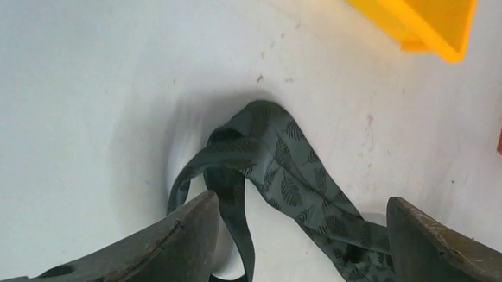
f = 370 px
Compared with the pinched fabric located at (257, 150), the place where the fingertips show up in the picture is lower.
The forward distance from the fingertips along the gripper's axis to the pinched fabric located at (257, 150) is 4 in.
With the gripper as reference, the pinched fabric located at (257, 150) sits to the left.
